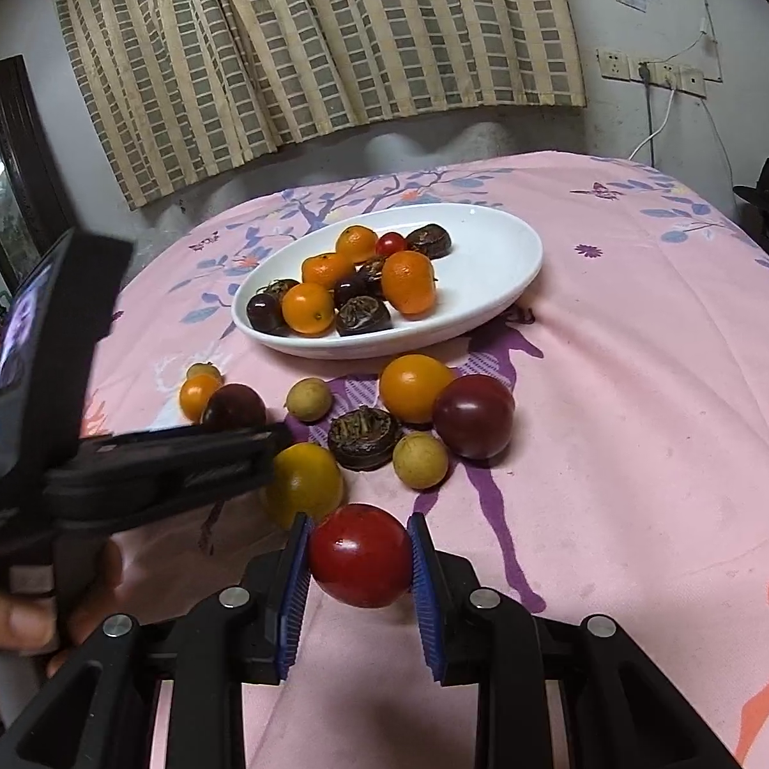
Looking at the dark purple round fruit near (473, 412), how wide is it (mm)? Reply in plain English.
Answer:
A grasp on the dark purple round fruit near (473, 412) requires a jaw opening of about 36 mm.
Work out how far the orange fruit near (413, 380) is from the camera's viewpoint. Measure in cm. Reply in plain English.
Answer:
The distance from the camera to the orange fruit near (413, 380) is 19.3 cm.
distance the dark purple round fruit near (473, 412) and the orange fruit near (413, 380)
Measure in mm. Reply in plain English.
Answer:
The distance from the dark purple round fruit near (473, 412) to the orange fruit near (413, 380) is 40 mm.
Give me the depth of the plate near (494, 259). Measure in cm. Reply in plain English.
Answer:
The estimated depth of the plate near (494, 259) from the camera is 29.6 cm.
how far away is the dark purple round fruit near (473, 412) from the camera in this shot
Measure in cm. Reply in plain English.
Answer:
The range from the camera to the dark purple round fruit near (473, 412) is 16.5 cm.
